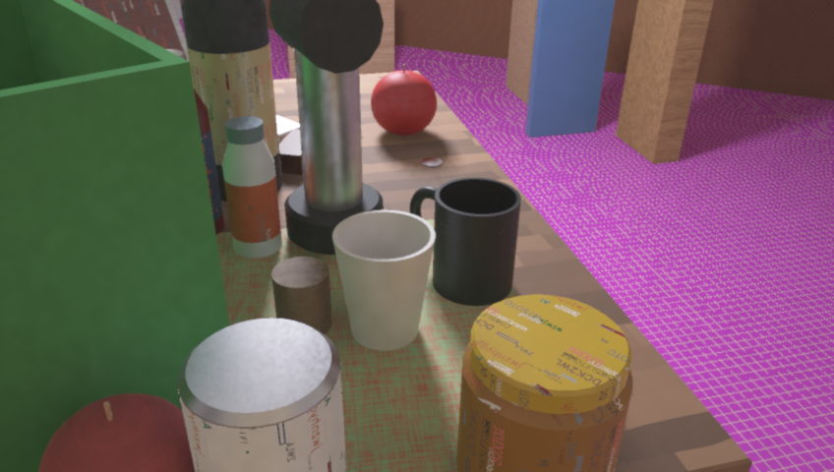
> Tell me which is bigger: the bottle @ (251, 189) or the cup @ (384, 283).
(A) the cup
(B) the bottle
B
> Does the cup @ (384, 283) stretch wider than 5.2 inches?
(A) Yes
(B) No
B
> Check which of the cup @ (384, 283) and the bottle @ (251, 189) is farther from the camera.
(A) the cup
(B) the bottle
B
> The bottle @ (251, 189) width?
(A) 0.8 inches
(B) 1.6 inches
B
